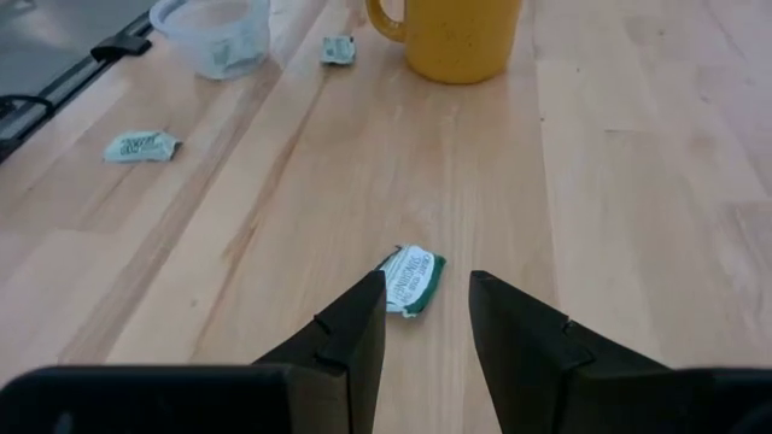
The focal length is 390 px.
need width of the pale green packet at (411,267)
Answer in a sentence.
The span of the pale green packet at (411,267) from edge to edge is 3.4 centimetres.

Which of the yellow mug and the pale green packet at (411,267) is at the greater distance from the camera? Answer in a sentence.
Looking at the yellow mug and the pale green packet at (411,267), the one further back is the yellow mug.

